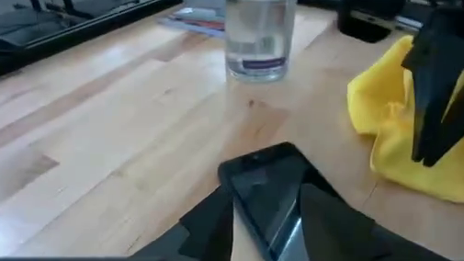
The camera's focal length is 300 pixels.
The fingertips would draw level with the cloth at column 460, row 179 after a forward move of 0.107 m.
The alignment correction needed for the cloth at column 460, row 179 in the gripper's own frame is 0.159 m right and 0.047 m down.
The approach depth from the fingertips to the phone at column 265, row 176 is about 0.127 m.
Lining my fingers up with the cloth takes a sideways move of 0.159 m right.
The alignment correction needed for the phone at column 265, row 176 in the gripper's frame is 0.010 m right and 0.054 m down.
